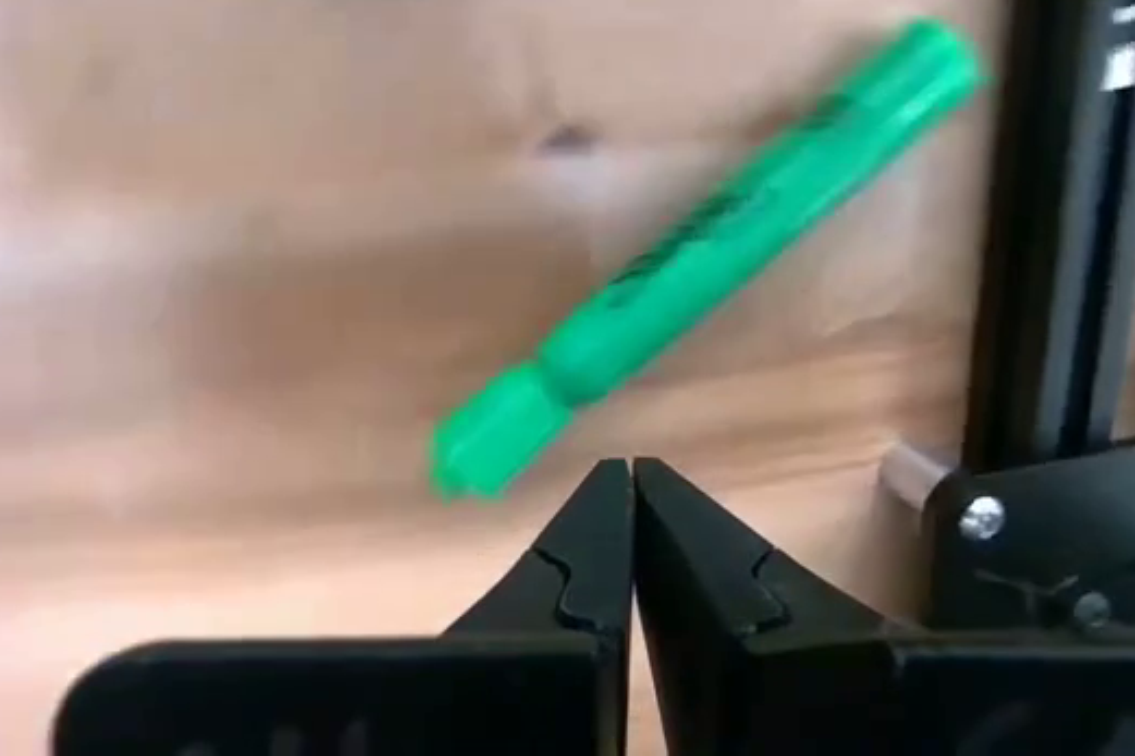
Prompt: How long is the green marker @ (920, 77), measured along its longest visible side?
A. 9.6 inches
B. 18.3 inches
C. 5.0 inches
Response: C.

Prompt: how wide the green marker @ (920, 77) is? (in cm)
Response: 1.6 centimeters

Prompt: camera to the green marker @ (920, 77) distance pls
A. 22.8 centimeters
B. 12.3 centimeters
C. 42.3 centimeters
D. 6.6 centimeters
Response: B.

